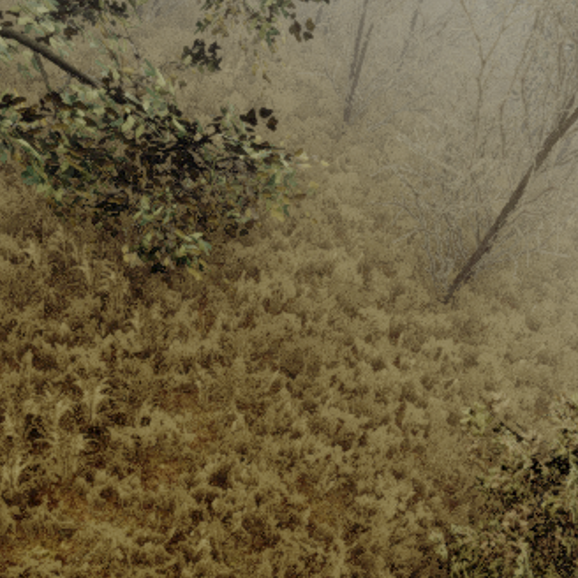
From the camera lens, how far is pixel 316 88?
49.6ft

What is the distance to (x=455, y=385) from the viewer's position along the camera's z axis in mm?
7782

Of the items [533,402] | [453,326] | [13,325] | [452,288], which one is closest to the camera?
[13,325]

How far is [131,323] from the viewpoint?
7518mm

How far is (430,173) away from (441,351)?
21.2 feet

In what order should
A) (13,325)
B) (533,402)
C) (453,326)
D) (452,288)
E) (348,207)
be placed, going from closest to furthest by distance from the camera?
1. (13,325)
2. (533,402)
3. (453,326)
4. (452,288)
5. (348,207)

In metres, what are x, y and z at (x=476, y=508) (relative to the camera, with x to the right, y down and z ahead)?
(2.24, 2.61, 6.15)

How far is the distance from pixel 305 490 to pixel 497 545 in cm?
257

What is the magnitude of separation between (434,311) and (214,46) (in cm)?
501

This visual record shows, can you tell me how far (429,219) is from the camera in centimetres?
1182

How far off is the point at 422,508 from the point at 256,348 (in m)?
2.93

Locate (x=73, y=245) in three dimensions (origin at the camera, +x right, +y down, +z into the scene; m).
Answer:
(-2.57, -0.45, 7.64)

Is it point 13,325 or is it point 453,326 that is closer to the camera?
point 13,325

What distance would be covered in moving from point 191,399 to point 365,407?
230 cm

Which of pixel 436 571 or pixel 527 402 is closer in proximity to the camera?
pixel 436 571

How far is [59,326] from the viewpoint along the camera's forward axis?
275 inches

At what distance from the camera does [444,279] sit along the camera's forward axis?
9203 mm

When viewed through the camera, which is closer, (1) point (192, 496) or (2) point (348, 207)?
(1) point (192, 496)

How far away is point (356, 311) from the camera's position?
916 cm

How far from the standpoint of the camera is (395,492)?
224 inches

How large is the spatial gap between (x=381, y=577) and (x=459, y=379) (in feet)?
11.9

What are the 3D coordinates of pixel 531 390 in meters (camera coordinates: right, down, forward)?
(3.79, 1.56, 8.20)

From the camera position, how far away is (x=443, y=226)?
1166cm
